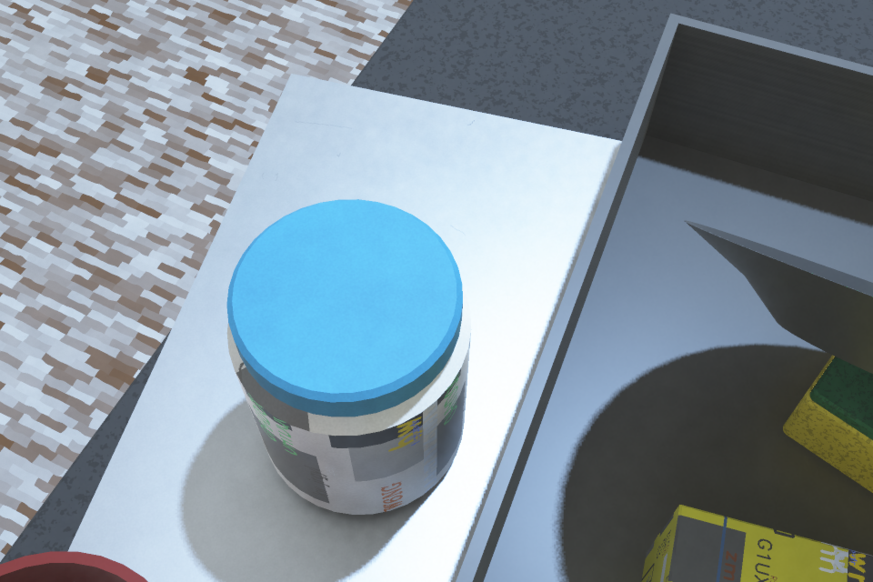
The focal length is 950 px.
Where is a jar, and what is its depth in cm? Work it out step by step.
Position in the image: (353, 353)
Opposite edges: (230, 356), (468, 356)
Apparent span = 468 - 230 = 238 px
Physical span ≈ 7.7 cm
Depth = focal length × physical span / apparent span = 950 × 7.7 / 238 = 30.7 cm
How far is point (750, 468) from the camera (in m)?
0.375
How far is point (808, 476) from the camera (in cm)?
37.3
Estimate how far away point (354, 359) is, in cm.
28.6
